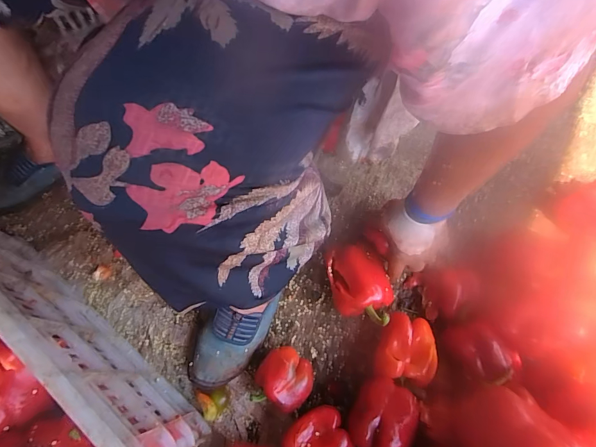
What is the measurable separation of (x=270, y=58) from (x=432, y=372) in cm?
48.2

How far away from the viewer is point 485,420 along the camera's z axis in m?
0.434

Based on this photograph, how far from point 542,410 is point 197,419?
1.478ft

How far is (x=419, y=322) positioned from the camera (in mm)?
545

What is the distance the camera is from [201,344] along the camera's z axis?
57.5 centimetres

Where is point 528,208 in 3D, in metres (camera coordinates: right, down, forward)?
(0.432, -0.027, 0.687)

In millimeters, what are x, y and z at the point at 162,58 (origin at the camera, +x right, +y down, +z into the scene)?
(-62, -75, 166)

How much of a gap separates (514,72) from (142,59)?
0.197m

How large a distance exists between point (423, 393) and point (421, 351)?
59 millimetres

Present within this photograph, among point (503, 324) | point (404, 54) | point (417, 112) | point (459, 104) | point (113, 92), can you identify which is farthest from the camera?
point (503, 324)

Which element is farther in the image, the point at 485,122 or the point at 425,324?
the point at 425,324

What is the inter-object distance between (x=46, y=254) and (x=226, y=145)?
59.2 cm

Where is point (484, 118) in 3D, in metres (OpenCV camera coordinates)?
(0.126, -0.071, 0.250)

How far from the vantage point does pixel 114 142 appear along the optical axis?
16.2 centimetres

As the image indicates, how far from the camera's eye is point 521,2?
164mm

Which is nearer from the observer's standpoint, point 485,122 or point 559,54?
point 559,54

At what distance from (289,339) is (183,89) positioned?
493 mm

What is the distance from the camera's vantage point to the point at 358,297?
543 millimetres

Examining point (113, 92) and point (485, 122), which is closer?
point (113, 92)

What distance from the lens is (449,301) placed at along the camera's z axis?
22.77 inches

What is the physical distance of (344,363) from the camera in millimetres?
577

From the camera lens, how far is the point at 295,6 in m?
0.183

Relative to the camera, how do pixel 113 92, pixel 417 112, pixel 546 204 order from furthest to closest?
pixel 546 204
pixel 417 112
pixel 113 92
